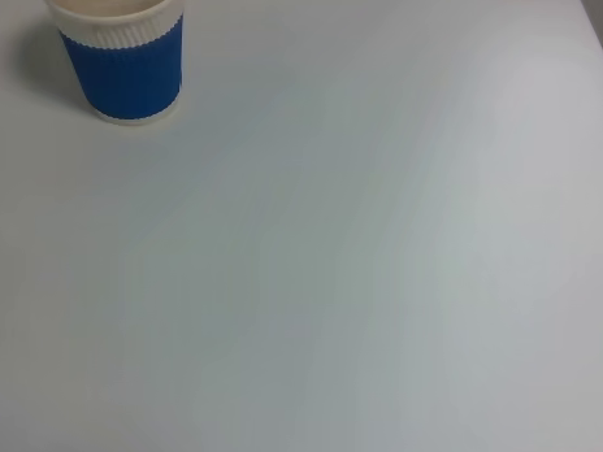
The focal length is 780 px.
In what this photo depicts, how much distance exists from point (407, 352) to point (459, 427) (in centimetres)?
4.2

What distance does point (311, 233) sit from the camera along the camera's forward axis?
1.362 ft

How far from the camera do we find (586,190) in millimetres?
441

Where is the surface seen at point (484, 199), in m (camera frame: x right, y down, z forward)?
(0.100, -0.015, 0.435)

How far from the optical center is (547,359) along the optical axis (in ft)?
1.23

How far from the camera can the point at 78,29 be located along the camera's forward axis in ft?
1.31

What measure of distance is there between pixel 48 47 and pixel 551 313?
342 millimetres

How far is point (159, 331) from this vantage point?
37.3cm

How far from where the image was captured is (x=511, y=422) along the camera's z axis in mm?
353

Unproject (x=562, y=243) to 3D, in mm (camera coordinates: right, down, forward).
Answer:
(137, 9, 417)

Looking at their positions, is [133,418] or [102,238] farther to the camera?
[102,238]

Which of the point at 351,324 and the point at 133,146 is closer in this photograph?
the point at 351,324

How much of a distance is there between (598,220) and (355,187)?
131 mm

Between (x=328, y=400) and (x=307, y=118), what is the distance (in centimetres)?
18.4

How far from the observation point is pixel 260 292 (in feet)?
1.28

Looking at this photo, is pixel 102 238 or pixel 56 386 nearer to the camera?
pixel 56 386

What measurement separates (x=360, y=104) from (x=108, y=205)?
164 mm

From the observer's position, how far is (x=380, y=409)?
1.160 feet

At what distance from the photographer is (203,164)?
443mm

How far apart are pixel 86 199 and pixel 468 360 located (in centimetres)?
21.7

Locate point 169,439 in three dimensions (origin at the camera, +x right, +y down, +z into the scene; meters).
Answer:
(-0.058, 0.093, 0.340)
